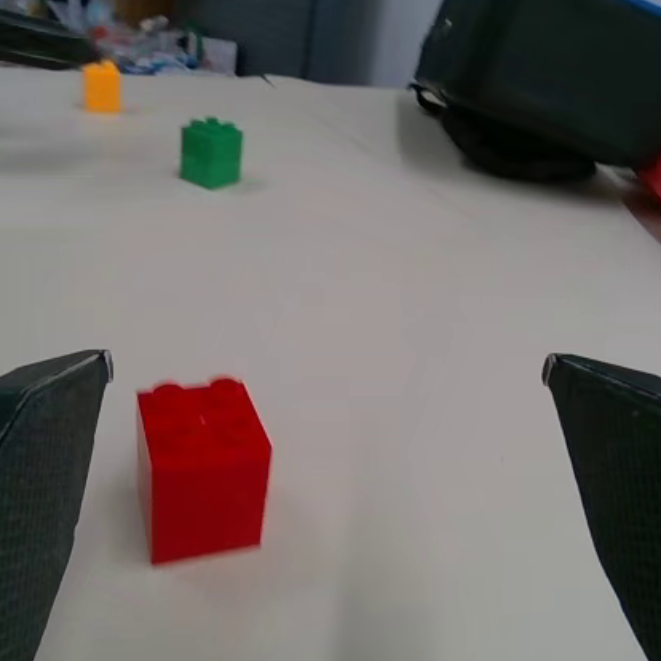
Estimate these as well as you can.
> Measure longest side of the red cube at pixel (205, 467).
Approximately 4.6 centimeters.
